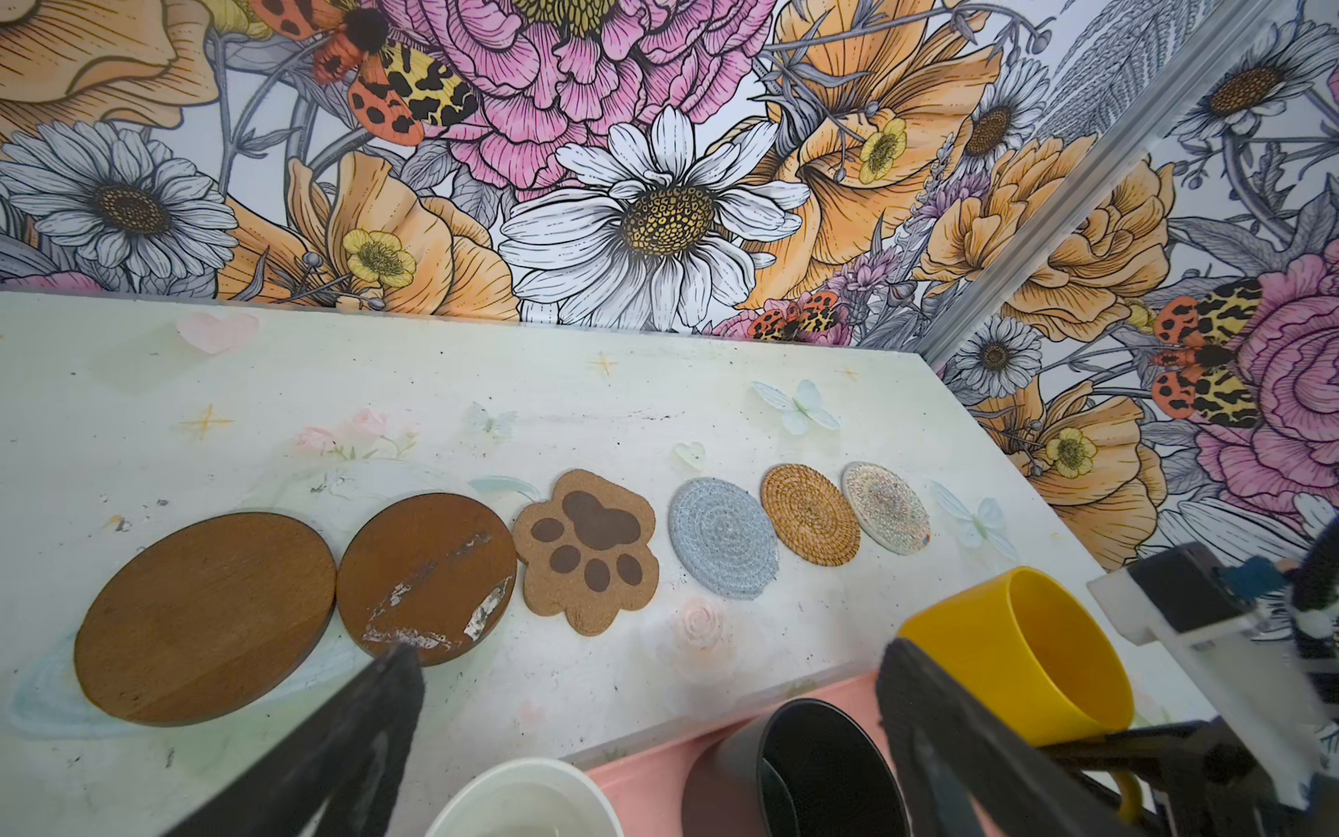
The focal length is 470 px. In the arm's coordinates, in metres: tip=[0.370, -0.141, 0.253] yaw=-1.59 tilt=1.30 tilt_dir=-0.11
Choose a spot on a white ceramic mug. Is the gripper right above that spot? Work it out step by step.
White ceramic mug: at (532, 797)
Spot straight below the gripper: (525, 820)
Error right in the image ≈ 0.000 m
Error up in the image ≈ 0.006 m
Image right, in the arm's axes = (cos(yaw), sin(yaw)) = (cos(-1.59), sin(-1.59)) = (-0.019, -1.000)
Image up, in the arm's axes = (-sin(yaw), cos(yaw)) = (1.000, -0.019)
Move = error right × image right + error up × image up = 0.000 × (-0.019, -1.000) + 0.006 × (1.000, -0.019) = (0.006, 0.000) m
New position = tip + move = (0.370, -0.141) + (0.006, 0.000) = (0.376, -0.141) m
Distance to move = √(0.006² + 0.000²) = 0.006 m
Lined up (within 0.02 m)? 0.006 < 0.02, so yes
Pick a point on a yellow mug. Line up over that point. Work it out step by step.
Yellow mug: at (1011, 635)
Spot straight below the gripper: (525, 820)
Error right in the image ≈ 0.237 m
Error up in the image ≈ 0.070 m
Image right, in the arm's axes = (cos(yaw), sin(yaw)) = (cos(-1.59), sin(-1.59)) = (-0.019, -1.000)
Image up, in the arm's axes = (-sin(yaw), cos(yaw)) = (1.000, -0.019)
Move = error right × image right + error up × image up = 0.237 × (-0.019, -1.000) + 0.070 × (1.000, -0.019) = (0.065, -0.238) m
New position = tip + move = (0.370, -0.141) + (0.065, -0.238) = (0.435, -0.379) m
Distance to move = √(0.065² + (-0.238)²) = 0.247 m
Lined up to begin with (within 0.02 m)? 0.247 ≥ 0.02, so no
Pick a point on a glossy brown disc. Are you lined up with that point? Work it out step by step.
Glossy brown disc: at (211, 614)
Spot straight below the gripper: (525, 820)
Error right in the image ≈ -0.180 m
Error up in the image ≈ 0.084 m
Image right, in the arm's axes = (cos(yaw), sin(yaw)) = (cos(-1.59), sin(-1.59)) = (-0.019, -1.000)
Image up, in the arm's axes = (-sin(yaw), cos(yaw)) = (1.000, -0.019)
Move = error right × image right + error up × image up = -0.180 × (-0.019, -1.000) + 0.084 × (1.000, -0.019) = (0.087, 0.178) m
New position = tip + move = (0.370, -0.141) + (0.087, 0.178) = (0.457, 0.037) m
Distance to move = √(0.087² + 0.178²) = 0.198 m
Lined up (within 0.02 m)? 0.198 ≥ 0.02, so no
